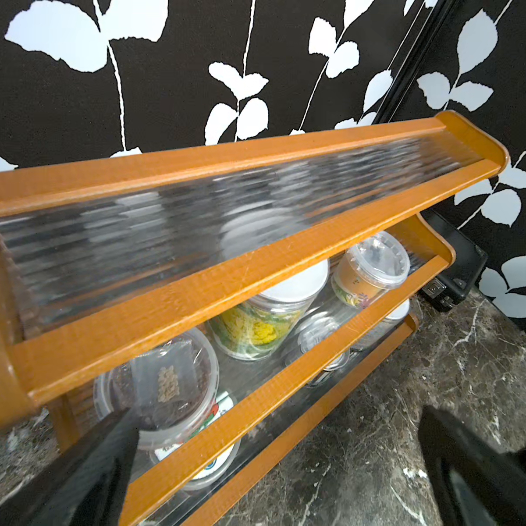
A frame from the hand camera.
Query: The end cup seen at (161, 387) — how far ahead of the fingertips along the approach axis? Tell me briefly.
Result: Roughly 2.5 in.
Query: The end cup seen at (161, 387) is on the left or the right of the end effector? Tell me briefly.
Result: left
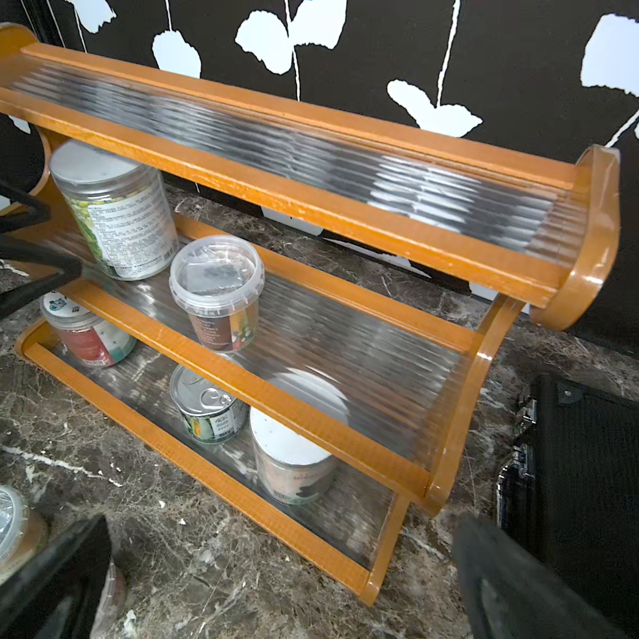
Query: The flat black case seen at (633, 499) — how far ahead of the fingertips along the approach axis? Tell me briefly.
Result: Roughly 6.1 in.
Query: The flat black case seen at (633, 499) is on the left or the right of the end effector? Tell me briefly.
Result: right
